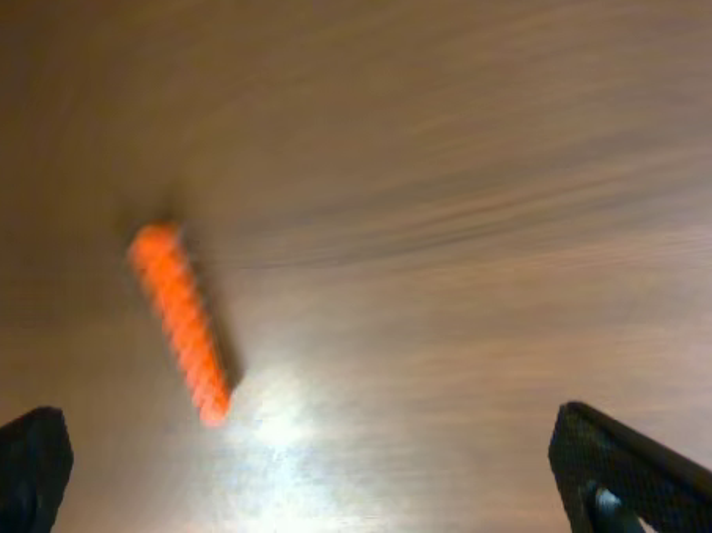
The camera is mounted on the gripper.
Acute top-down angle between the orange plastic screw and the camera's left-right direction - 77°
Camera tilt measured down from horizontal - 65°
